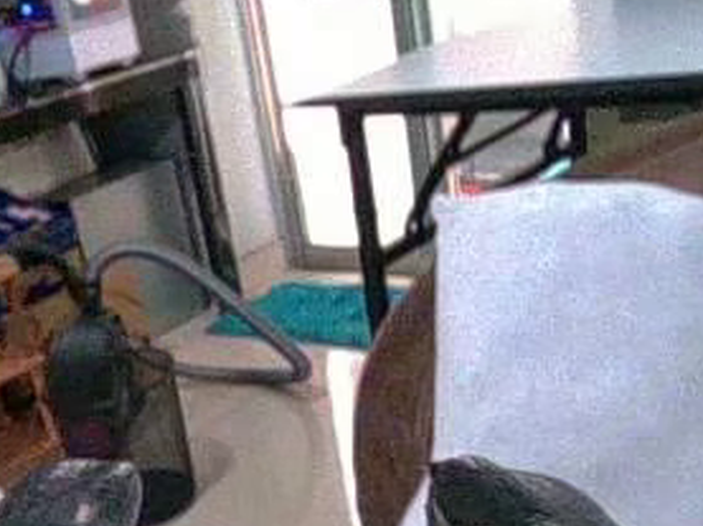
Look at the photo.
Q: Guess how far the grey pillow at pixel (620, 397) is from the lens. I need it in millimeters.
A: 638 millimeters
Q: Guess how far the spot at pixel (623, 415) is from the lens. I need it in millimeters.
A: 633 millimeters
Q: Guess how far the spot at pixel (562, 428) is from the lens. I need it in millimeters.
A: 634 millimeters
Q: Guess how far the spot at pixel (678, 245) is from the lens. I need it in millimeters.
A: 697 millimeters
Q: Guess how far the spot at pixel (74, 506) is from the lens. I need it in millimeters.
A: 79 millimeters
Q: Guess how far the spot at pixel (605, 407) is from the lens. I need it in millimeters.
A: 636 millimeters
